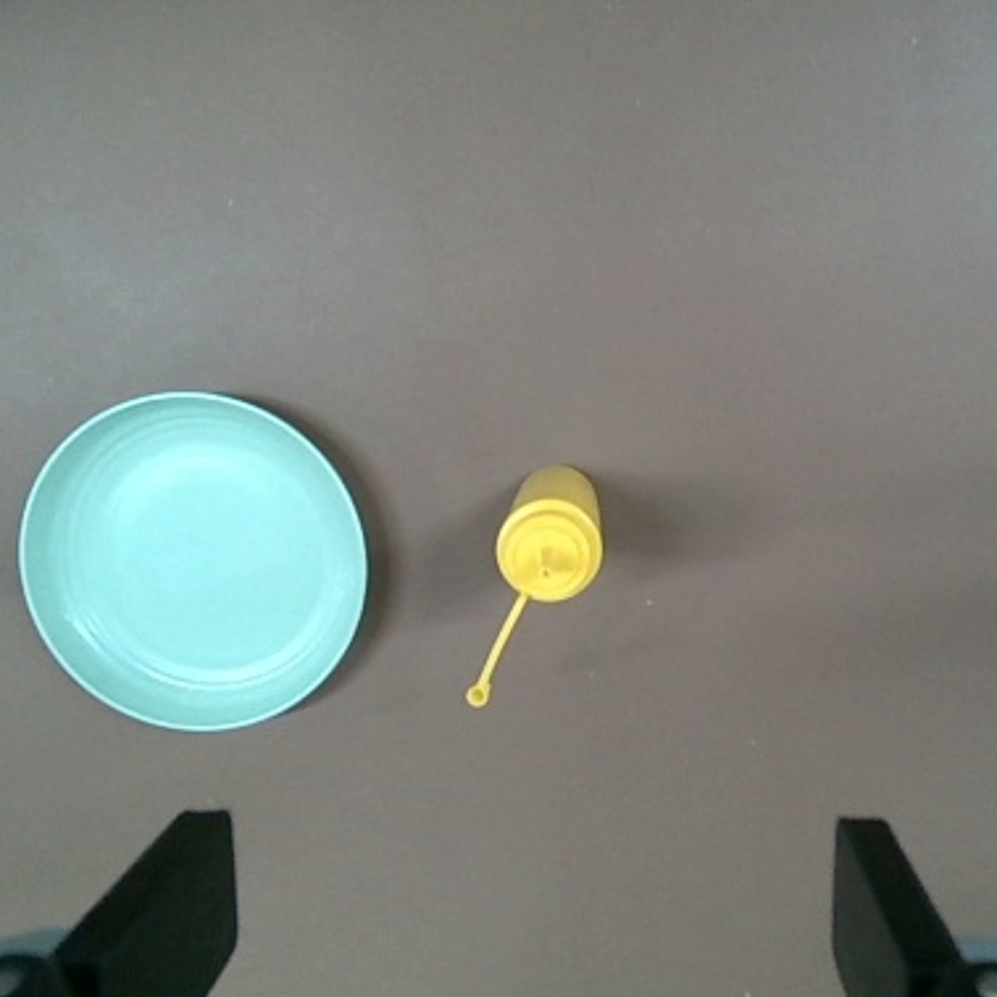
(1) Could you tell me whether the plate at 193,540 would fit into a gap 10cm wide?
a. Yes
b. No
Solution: b. No
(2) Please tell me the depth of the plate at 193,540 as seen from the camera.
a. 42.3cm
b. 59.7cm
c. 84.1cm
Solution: b. 59.7cm
